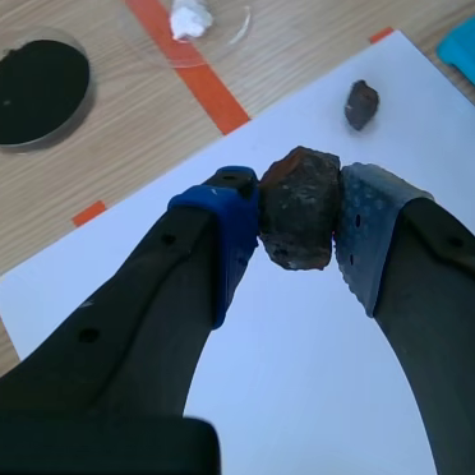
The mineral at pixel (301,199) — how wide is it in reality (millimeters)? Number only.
22
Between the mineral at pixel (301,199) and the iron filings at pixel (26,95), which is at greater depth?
iron filings
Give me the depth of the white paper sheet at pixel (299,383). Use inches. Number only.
10.0
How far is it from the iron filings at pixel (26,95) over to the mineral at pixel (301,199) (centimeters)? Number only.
25.4
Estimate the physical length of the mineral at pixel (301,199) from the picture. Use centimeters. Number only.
3.5
